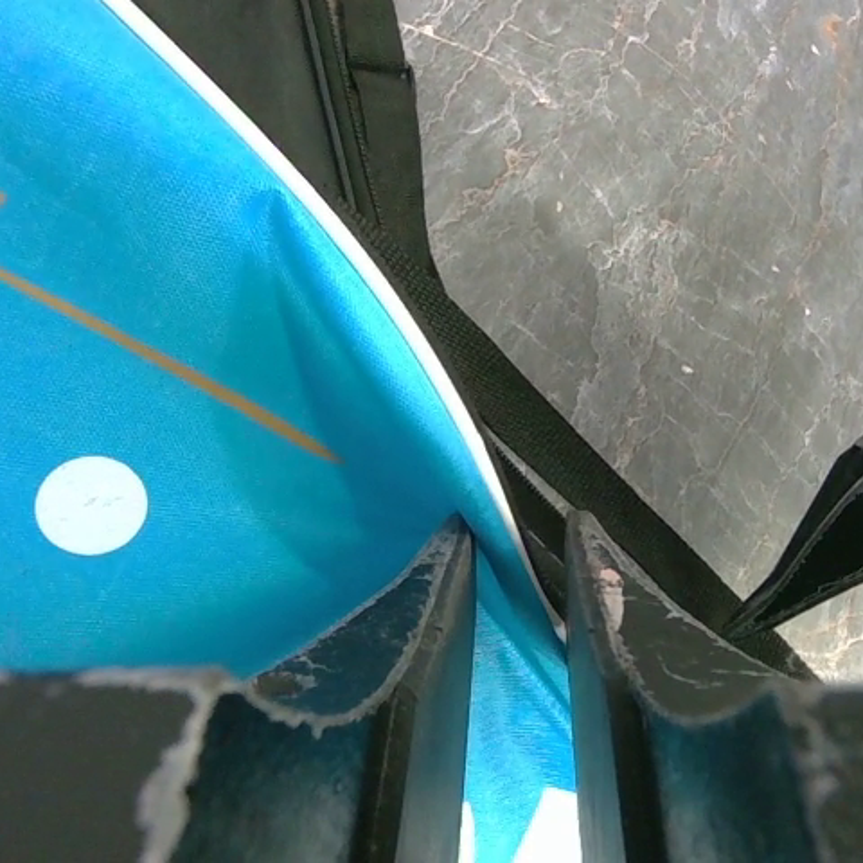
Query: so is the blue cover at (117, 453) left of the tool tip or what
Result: yep
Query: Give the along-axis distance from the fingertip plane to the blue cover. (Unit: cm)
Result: 1.0 centimeters
